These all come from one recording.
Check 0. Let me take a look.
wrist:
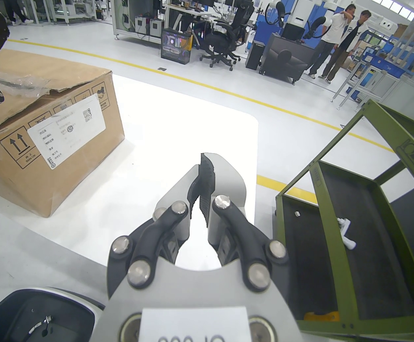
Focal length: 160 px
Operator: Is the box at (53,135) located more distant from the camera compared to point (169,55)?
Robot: no
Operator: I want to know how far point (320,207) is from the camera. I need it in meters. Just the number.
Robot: 0.66
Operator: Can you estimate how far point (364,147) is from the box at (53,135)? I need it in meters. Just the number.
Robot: 3.14
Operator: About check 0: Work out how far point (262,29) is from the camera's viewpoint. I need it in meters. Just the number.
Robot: 3.87
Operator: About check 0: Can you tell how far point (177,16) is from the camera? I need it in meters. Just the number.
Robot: 2.64
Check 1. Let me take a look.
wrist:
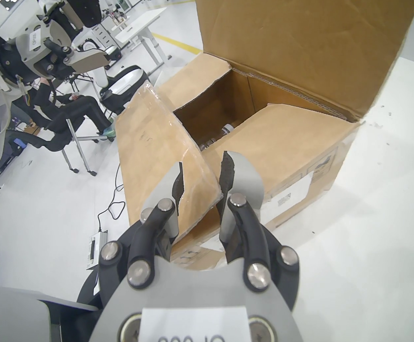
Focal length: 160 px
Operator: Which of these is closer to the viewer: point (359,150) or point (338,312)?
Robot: point (338,312)
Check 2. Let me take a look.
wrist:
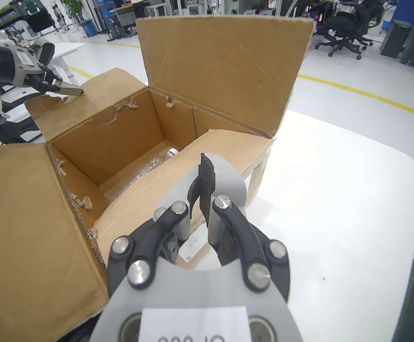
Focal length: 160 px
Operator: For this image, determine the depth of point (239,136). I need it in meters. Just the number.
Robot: 0.23
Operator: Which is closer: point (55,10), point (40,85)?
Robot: point (40,85)
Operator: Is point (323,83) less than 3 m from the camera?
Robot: yes
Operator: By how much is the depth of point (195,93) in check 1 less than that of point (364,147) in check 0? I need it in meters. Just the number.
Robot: 1.92
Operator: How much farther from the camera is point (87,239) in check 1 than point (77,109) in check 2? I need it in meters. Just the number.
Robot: 1.03
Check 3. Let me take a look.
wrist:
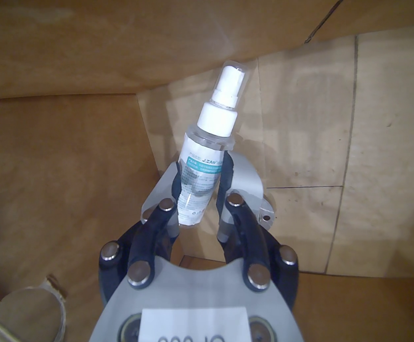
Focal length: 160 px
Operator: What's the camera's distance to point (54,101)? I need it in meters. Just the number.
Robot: 0.09
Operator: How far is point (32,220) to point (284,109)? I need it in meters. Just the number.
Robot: 0.18
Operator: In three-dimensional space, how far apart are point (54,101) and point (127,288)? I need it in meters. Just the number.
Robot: 0.11
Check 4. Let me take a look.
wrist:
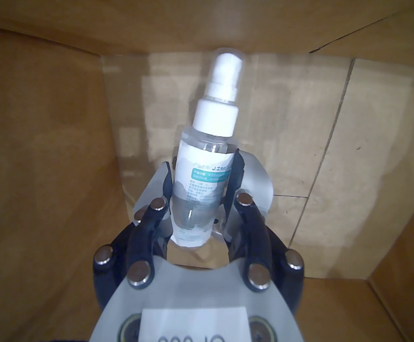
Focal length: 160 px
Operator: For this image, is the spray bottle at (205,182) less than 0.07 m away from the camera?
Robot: no
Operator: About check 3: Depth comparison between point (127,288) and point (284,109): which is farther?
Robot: point (284,109)
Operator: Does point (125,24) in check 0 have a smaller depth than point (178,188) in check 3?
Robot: no
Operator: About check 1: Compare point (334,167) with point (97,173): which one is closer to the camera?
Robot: point (334,167)
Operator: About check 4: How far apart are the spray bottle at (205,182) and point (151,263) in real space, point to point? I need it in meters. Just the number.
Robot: 0.05
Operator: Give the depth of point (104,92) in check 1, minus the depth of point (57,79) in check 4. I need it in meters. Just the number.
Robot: 1.80
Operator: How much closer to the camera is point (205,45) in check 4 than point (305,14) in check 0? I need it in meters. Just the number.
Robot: 2.60
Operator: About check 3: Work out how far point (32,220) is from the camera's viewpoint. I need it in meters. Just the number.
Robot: 0.08
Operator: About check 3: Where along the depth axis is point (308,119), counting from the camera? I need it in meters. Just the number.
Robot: 0.12
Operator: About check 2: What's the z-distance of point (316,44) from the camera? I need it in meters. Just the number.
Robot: 2.58
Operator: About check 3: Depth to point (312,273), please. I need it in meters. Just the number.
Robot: 0.17
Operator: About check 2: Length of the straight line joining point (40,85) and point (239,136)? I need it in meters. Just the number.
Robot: 0.36
